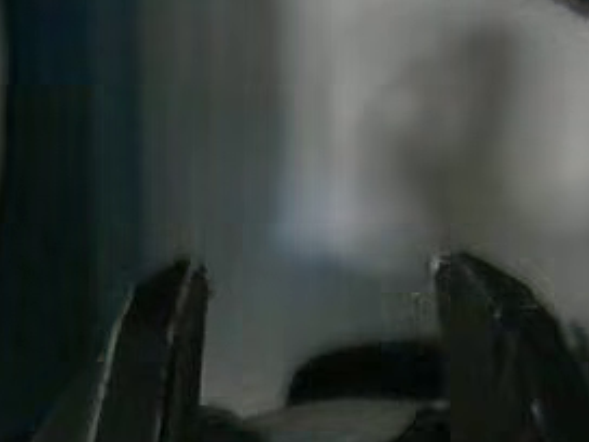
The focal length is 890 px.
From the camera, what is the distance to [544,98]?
547 millimetres

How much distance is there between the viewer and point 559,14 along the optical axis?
1.779 feet

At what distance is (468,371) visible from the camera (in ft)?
0.33

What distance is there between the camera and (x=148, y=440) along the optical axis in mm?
77

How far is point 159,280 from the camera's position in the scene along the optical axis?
9.8 centimetres

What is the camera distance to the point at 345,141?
553 mm

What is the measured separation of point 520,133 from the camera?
0.55 metres

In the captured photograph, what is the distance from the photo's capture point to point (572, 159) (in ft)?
1.79

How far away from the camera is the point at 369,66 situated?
552mm
